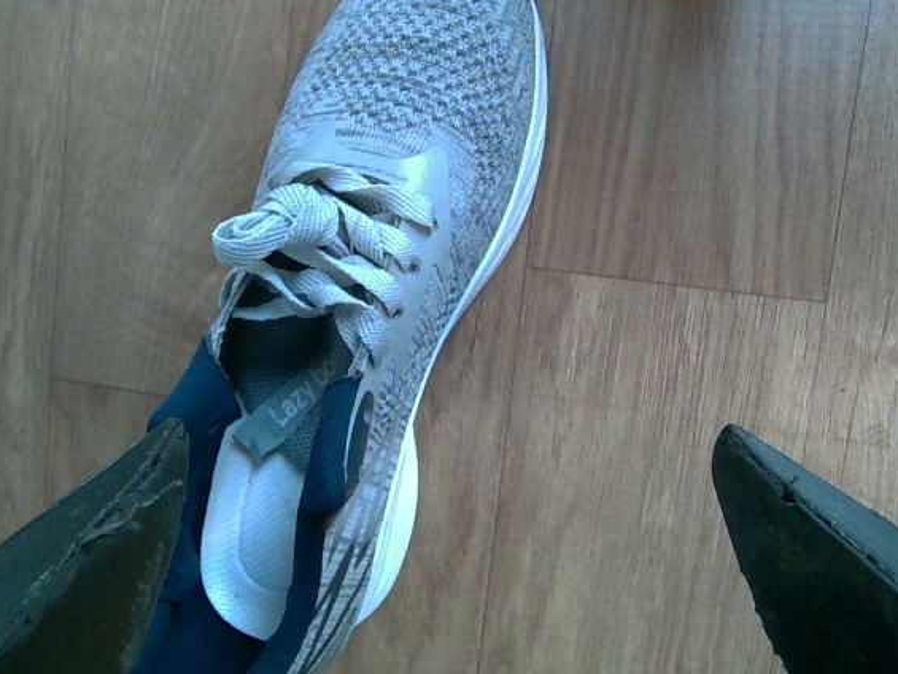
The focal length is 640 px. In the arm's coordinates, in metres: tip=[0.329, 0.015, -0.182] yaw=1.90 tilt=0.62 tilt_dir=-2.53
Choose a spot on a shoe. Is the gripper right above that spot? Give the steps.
Shoe: at (396, 185)
Spot straight below the gripper: (491, 384)
Offset right in the image ≈ -0.023 m
Offset up in the image ≈ 0.060 m
Image right, in the arm's axes = (cos(yaw), sin(yaw)) = (cos(1.90), sin(1.90)) = (-0.323, 0.946)
Image up, in the arm's axes = (-sin(yaw), cos(yaw)) = (-0.946, -0.323)
Move = offset right × image right + offset up × image up = -0.023 × (-0.323, 0.946) + 0.060 × (-0.946, -0.323) = (-0.049, -0.041) m
Target = tip + move = (0.329, 0.015) + (-0.049, -0.041) = (0.280, -0.026) m
Length of the move = √((-0.049)² + (-0.041)²) = 0.064 m
Lined up (within 0.02 m)? 0.064 ≥ 0.02, so no
